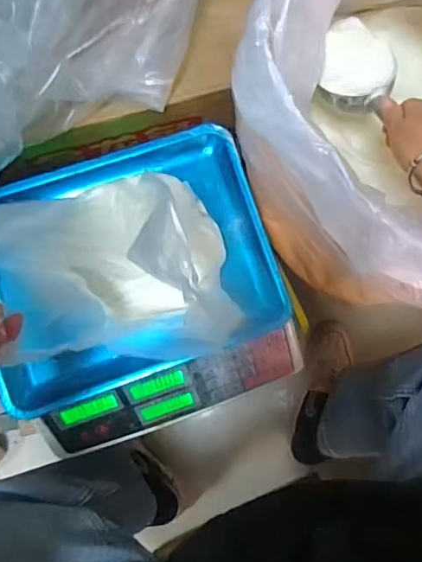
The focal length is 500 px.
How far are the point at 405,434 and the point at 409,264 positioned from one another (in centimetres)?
21.6

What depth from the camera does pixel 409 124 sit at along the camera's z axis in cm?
48.1

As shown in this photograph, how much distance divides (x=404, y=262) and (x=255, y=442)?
20.66 inches

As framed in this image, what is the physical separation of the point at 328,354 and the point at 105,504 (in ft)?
1.349

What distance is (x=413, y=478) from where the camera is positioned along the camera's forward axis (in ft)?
1.627

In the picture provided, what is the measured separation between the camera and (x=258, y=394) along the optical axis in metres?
0.860

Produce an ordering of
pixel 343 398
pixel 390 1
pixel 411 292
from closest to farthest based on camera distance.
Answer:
pixel 411 292, pixel 390 1, pixel 343 398

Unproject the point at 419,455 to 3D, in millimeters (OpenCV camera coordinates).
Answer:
(223, 186, 500)

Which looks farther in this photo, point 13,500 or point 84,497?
point 84,497

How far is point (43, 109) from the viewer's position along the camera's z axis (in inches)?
18.49

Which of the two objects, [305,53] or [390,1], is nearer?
[305,53]

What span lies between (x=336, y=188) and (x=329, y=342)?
45.8 centimetres

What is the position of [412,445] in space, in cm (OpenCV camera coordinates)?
(21.8, 17.9, 51.0)

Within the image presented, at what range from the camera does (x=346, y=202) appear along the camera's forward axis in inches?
16.23

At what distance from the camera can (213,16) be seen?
0.515m

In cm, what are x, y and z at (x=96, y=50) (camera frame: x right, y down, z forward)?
(-9.7, -20.0, 45.7)

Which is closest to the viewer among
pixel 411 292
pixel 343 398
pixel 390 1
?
pixel 411 292

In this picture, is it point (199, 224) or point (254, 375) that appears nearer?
point (199, 224)

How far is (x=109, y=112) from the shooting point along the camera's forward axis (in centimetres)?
51.0

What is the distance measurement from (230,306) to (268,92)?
193mm

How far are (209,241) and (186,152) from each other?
9.4 cm

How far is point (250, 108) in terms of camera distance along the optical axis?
1.479 feet

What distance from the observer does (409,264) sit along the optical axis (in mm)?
425
